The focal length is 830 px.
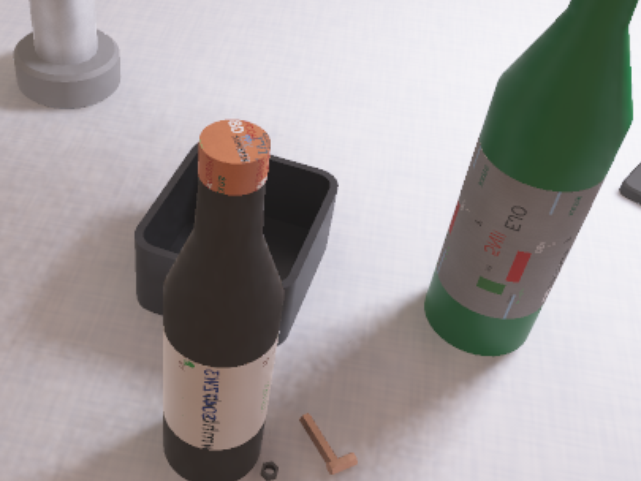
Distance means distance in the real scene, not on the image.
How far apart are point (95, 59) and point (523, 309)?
1.383 ft

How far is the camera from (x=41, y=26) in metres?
0.686

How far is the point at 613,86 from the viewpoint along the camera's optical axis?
0.449m

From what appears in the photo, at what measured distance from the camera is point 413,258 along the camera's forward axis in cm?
64.4

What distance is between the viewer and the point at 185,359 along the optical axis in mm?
406

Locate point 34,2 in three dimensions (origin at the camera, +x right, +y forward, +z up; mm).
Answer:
(-237, 675, 197)

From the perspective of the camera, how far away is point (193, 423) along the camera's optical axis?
0.440 meters

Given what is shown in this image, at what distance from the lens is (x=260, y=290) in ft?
1.269

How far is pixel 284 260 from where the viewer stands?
62.0 cm

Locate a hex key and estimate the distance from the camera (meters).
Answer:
(325, 448), 0.504 meters

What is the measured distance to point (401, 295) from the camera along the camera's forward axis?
615 mm

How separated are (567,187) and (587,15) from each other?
3.76 inches

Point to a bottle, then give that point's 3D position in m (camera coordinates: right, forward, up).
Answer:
(222, 314), at (-0.045, 0.383, -0.034)

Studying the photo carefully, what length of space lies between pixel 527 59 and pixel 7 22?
0.559m

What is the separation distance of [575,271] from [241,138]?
0.390 m

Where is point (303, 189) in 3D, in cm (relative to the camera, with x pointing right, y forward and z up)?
(-1.3, 62.2, 3.8)
